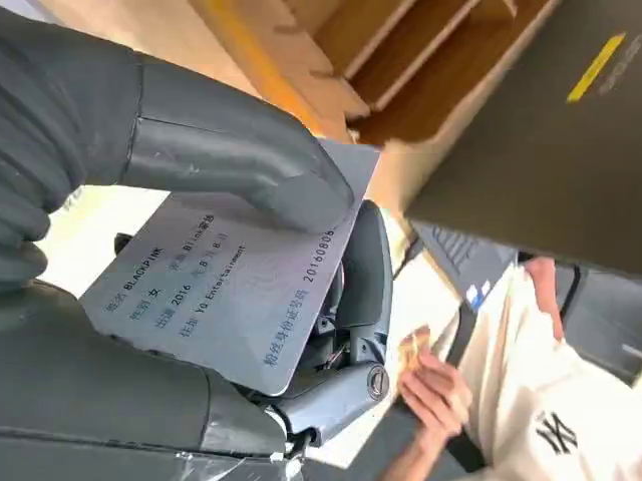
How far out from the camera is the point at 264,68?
263 millimetres

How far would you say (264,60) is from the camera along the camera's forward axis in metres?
0.254

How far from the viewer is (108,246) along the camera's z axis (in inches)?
10.93

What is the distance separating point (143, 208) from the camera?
0.284 meters

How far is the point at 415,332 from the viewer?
0.551 meters

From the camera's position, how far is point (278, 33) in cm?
21.4

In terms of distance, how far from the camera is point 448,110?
24.8cm

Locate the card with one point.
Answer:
(229, 282)

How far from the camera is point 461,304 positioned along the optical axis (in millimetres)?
596
